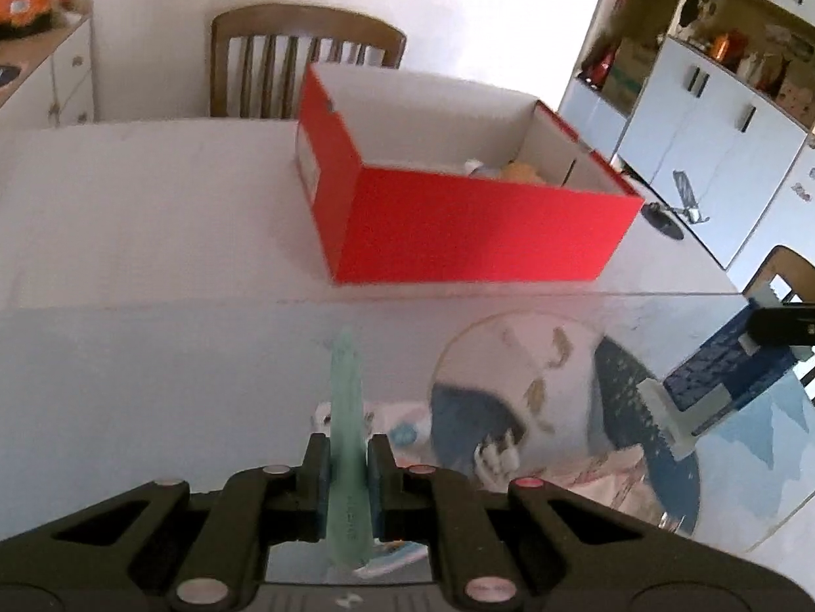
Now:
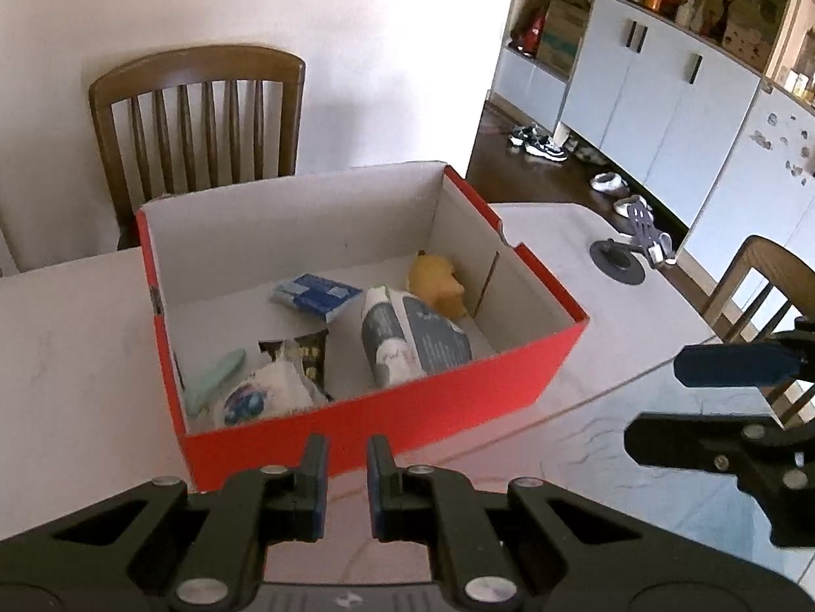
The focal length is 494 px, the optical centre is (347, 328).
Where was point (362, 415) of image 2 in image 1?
[487, 200]
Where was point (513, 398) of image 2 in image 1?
[583, 258]
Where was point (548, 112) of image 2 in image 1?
[606, 143]
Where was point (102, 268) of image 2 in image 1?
[243, 127]
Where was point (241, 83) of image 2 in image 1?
[346, 44]
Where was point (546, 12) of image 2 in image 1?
[616, 49]
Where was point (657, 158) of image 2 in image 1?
[703, 199]
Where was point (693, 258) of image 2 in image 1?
hidden
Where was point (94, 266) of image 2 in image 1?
[236, 124]
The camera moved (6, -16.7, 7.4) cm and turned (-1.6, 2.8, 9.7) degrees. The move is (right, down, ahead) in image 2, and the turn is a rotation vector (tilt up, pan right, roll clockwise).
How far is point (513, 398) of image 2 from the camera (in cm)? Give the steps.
Same point in image 1: (583, 258)
Lens distortion: too large to triangulate
Depth by eye ≈ 36.2 cm
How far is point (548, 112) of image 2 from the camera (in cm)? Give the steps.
Same point in image 1: (606, 143)
Lens distortion: too large to triangulate
Depth by eye ≈ 244.2 cm
